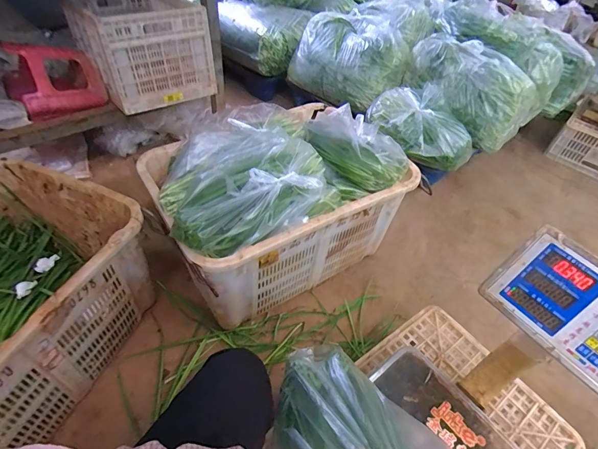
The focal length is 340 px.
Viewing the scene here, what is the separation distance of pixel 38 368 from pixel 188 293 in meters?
0.454

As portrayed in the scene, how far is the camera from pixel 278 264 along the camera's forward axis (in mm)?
848

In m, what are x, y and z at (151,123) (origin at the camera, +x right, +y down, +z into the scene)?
(-0.633, -0.432, 1.473)

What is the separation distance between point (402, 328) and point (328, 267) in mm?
288

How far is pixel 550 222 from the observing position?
53.08 inches

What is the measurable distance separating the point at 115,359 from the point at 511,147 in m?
1.936

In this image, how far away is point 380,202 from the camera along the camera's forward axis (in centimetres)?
89.1

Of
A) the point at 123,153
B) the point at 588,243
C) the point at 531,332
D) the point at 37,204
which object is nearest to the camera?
the point at 531,332

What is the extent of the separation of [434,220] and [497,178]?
46.1cm

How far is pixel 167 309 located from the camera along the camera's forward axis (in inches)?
39.61

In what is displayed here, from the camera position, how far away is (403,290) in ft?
3.670

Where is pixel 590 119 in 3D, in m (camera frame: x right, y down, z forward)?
(1.356, -0.486, 1.600)

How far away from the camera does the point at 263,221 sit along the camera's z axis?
28.19 inches

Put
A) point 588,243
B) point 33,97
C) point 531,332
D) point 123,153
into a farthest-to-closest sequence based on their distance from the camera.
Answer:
1. point 123,153
2. point 588,243
3. point 33,97
4. point 531,332

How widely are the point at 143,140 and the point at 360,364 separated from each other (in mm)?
1315

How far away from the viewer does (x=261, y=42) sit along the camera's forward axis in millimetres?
1558

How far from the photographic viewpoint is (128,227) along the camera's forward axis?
2.493ft

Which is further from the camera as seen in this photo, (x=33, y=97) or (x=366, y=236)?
(x=33, y=97)

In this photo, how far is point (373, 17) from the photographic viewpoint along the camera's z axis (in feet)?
5.389

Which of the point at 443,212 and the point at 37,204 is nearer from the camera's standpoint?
the point at 37,204

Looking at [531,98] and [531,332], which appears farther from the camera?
[531,98]

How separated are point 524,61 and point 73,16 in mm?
1705

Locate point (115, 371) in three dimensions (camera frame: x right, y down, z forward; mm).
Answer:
(-476, 381, 895)
